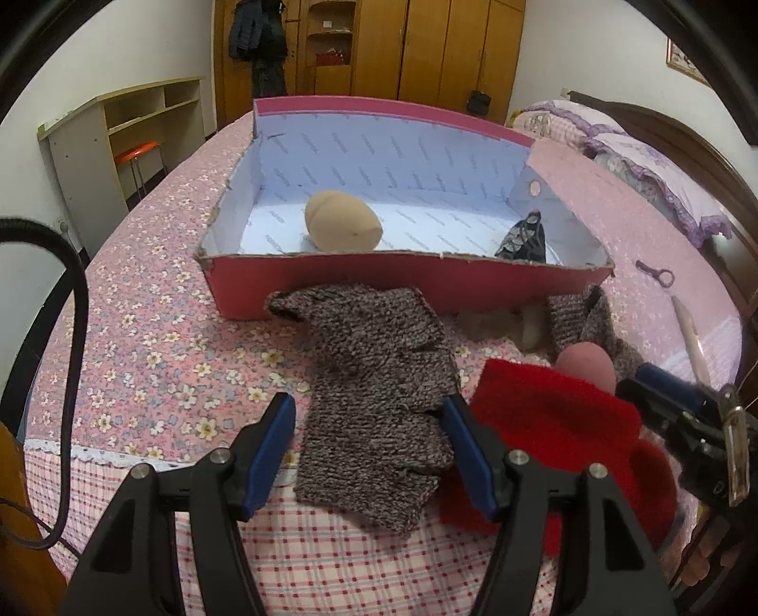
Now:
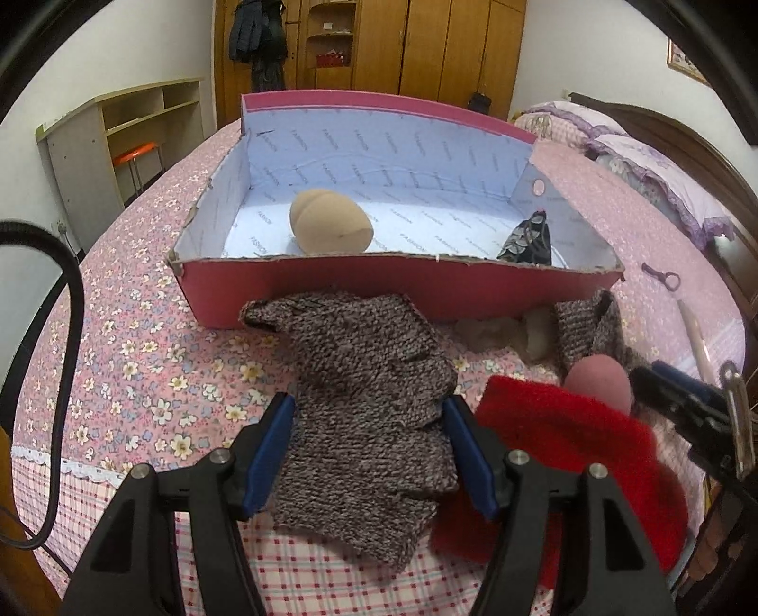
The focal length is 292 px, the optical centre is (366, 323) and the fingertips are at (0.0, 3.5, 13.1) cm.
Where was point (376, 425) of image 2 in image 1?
[384, 407]
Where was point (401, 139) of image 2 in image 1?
[406, 143]
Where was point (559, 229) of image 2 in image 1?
[553, 228]
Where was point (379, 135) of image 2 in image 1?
[385, 140]
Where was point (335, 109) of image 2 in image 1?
[344, 114]
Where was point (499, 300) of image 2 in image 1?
[496, 294]
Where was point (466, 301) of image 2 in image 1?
[467, 295]
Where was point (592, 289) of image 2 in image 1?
[583, 284]
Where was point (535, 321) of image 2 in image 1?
[530, 314]
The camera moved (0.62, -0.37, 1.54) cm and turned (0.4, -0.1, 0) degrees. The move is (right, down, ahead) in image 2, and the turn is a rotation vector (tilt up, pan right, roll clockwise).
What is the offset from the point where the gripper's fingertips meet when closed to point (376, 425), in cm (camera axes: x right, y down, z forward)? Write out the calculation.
Same point in image 1: (384, 407)
Lens distortion: too large to triangulate
Depth by eye ≈ 9.6 cm
Right of the camera ≈ 0.4 cm
Down from the camera ≈ 3.5 cm
From the fingertips = (right, down, depth) - fingertips = (0.4, 3.5, 9.6) - (0.0, 3.5, 13.1) = (0.4, 0.0, -3.5) cm
Between the fingers? maybe
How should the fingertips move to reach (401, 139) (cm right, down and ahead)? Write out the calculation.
Same point in image 1: (406, 143)
Lens distortion: too large to triangulate
Depth by eye ≈ 21.8 cm
Right of the camera ≈ 3.2 cm
Down from the camera ≈ -16.2 cm
From the fingertips = (right, down, depth) - fingertips = (3.2, -16.2, 21.8) - (0.0, 3.5, 13.1) = (3.2, -19.7, 8.7) cm
Between the fingers? no
